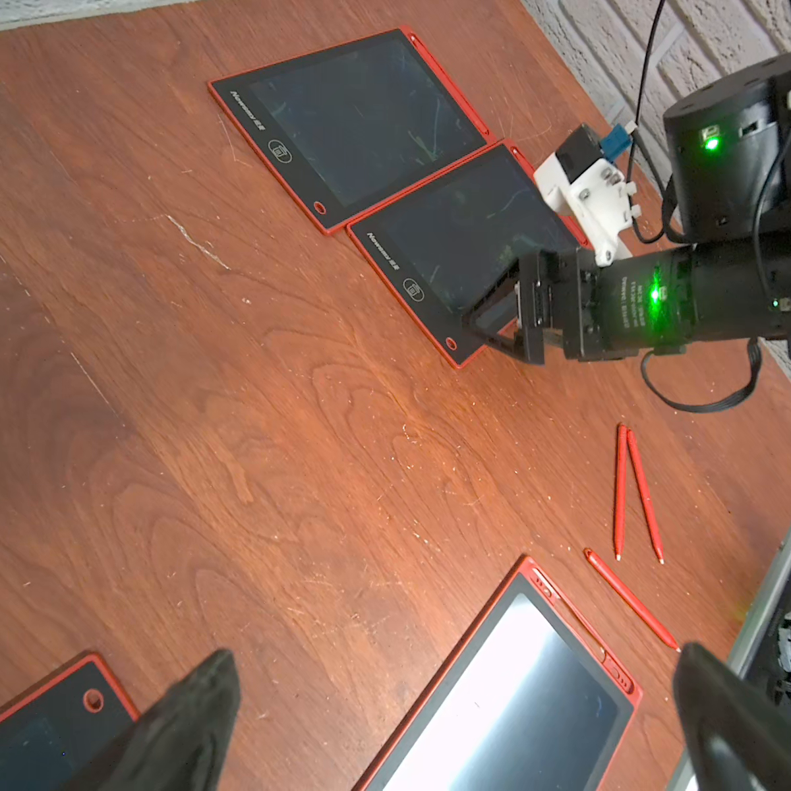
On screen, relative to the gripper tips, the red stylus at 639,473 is higher.
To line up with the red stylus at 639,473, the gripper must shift right.
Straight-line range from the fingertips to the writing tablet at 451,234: 357 mm.
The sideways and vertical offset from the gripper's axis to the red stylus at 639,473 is 163 mm to the right and 147 mm down.
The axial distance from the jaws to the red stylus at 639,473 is 274 mm.
